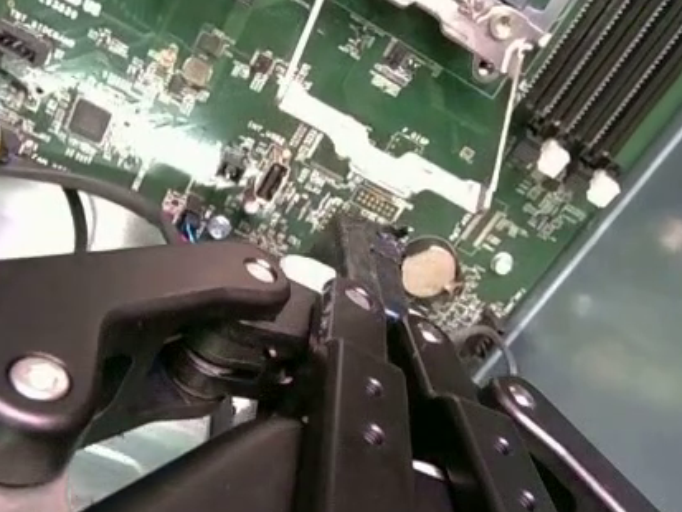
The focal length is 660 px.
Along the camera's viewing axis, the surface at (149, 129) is 8 inches out.
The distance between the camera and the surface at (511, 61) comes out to 8 inches.
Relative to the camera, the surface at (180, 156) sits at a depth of 8 inches.
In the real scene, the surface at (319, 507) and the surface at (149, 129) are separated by 7 inches, point to point.
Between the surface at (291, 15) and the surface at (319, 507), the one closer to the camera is the surface at (319, 507).
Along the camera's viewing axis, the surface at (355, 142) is 8 inches out.
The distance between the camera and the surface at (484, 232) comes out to 9 inches.
